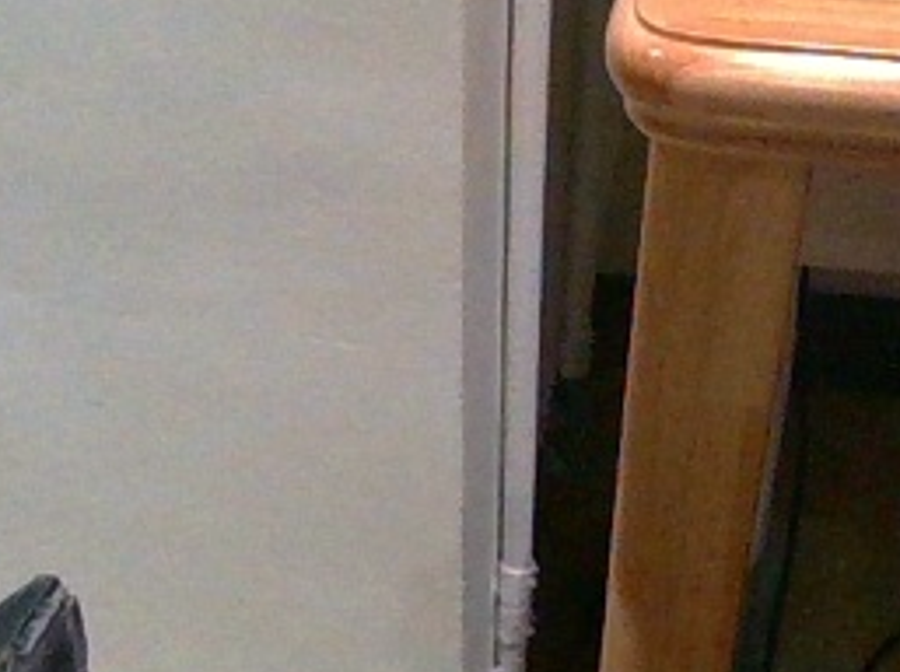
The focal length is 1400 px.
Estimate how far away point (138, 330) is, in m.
0.753
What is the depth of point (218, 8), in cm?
65.0
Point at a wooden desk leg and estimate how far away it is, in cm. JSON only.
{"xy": [716, 267], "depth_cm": 35.0}
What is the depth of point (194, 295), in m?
0.738
